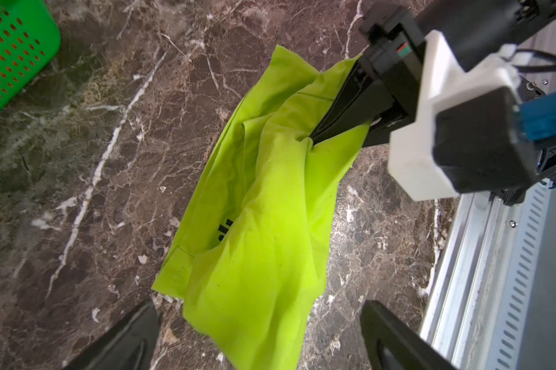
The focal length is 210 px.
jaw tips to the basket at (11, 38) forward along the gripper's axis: 16.3 centimeters.
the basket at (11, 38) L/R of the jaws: Left.
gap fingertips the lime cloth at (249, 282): 2.8 centimeters.
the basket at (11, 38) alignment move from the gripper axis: 22.1 centimeters to the left / 11.5 centimeters up.
